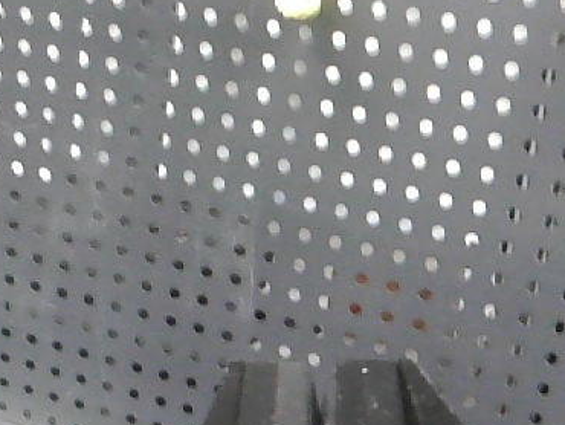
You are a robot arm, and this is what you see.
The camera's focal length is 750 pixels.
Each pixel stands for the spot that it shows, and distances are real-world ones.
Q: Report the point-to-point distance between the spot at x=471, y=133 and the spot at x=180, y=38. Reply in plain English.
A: The distance of the spot at x=471, y=133 from the spot at x=180, y=38 is about 0.148 meters.
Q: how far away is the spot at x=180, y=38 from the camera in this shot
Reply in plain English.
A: In this image, the depth of the spot at x=180, y=38 is roughly 0.374 meters.
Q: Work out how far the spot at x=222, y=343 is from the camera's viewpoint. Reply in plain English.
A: From the lens, the spot at x=222, y=343 is about 0.407 meters away.
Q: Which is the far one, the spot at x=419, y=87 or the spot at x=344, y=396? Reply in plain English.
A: Ranking the spot at x=419, y=87 and the spot at x=344, y=396 by depth, the farther comes out as the spot at x=419, y=87.
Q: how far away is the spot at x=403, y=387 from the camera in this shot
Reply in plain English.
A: The camera sees the spot at x=403, y=387 at a depth of 0.103 meters.
